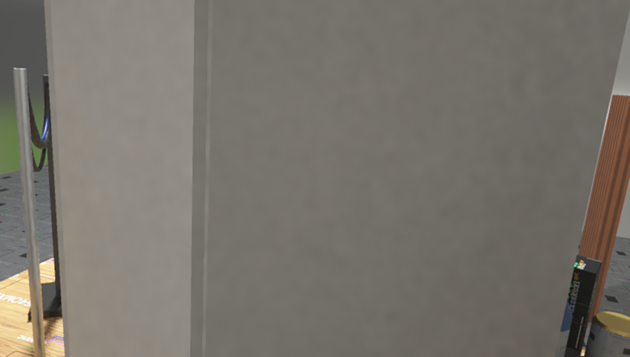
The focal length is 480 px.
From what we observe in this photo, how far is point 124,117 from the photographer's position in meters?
0.266

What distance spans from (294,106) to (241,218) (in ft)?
0.193

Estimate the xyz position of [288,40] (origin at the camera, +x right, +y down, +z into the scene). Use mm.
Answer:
(-12, -63, 221)

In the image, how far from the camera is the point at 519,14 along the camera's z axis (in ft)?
1.125

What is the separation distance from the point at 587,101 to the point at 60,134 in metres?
0.464

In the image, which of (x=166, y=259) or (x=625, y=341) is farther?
(x=625, y=341)

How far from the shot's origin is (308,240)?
25.9 cm

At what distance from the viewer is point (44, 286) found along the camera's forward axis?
93.3 centimetres

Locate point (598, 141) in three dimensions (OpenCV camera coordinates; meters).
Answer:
(0.291, -0.038, 0.496)

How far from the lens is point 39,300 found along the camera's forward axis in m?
0.650

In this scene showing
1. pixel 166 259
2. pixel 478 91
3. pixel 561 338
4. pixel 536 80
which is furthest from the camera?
pixel 561 338

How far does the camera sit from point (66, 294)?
419 mm

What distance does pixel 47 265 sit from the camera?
1.053 m

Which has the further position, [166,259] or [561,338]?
[561,338]

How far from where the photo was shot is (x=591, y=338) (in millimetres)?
774

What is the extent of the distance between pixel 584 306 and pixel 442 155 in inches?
23.09

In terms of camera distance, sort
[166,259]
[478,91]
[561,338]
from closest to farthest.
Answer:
[166,259] < [478,91] < [561,338]

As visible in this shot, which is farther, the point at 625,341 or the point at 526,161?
the point at 625,341

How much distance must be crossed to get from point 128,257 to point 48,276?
864mm

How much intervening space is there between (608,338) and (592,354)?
0.043 meters

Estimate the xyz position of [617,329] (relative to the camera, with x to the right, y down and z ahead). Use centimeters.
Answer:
(46.6, 23.2, 74.2)

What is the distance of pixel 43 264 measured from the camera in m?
1.059

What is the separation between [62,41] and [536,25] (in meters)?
0.348
